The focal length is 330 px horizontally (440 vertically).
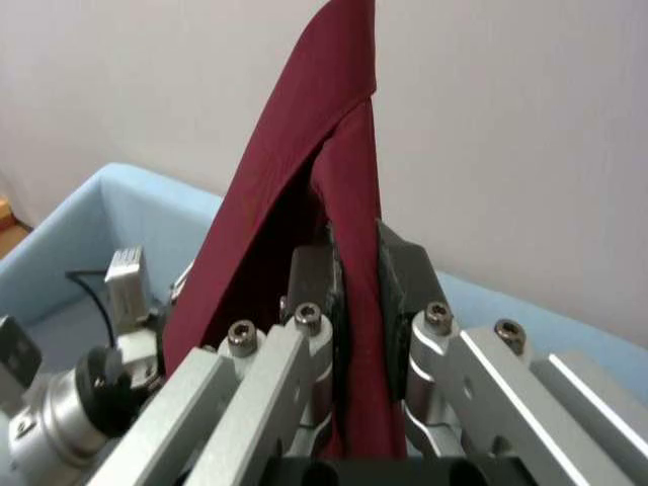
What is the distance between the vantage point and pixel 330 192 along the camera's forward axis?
124 millimetres

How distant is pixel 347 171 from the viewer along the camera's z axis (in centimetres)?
12.3

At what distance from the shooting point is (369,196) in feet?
0.403

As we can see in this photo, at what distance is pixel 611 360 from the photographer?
1.881 ft

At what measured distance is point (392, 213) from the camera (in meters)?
0.780

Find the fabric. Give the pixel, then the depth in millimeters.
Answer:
[356, 217], 121 millimeters

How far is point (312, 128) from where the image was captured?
0.130 metres

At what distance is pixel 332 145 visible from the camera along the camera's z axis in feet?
0.410

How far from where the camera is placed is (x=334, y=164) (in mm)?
124
